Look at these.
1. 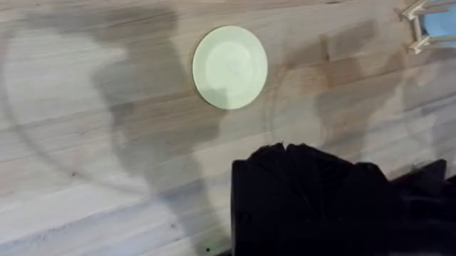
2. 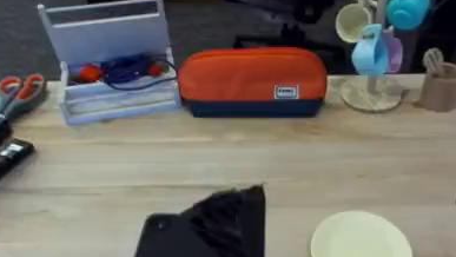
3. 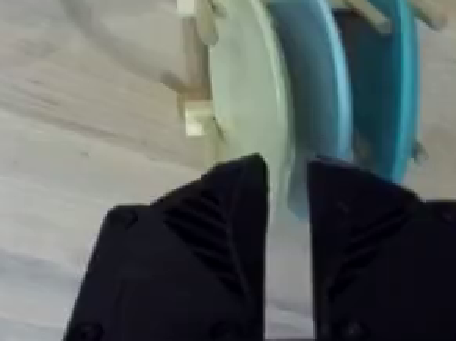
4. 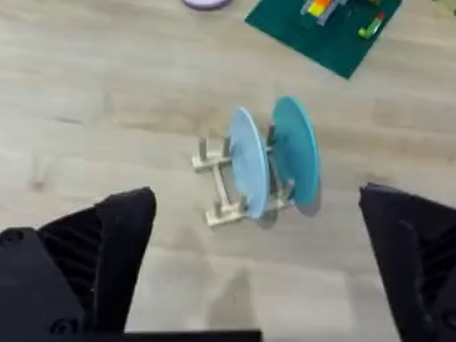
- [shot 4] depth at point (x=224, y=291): 478 millimetres
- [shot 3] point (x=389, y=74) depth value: 245 millimetres
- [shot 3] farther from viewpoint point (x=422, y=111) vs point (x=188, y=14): point (x=422, y=111)
